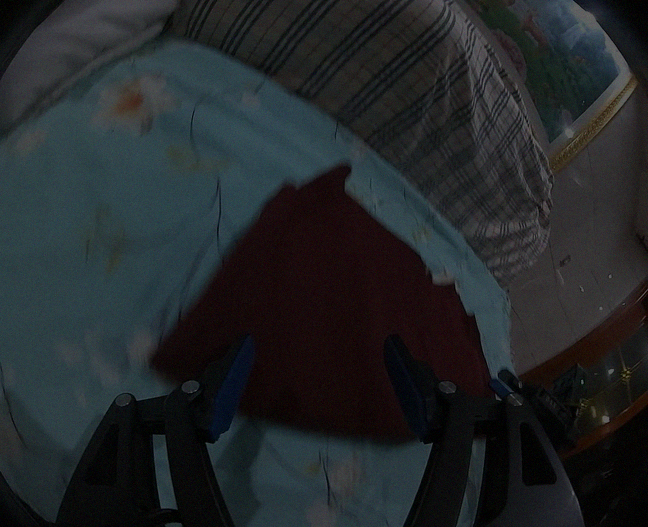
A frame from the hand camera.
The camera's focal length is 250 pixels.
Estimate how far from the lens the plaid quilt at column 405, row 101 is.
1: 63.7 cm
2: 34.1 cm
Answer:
2
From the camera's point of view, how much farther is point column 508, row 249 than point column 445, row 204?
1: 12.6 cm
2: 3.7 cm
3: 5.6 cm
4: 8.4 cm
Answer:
1
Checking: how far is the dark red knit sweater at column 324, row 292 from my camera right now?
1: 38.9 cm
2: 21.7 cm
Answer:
2
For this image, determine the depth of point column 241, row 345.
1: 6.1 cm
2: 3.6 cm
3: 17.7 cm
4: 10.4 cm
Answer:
4
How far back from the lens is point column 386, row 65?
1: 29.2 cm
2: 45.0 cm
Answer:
1
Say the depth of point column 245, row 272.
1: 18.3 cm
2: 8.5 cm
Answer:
1
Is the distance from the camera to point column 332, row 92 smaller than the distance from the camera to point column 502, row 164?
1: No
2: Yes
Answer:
2
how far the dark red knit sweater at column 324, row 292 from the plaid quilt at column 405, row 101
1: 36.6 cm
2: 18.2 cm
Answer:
1
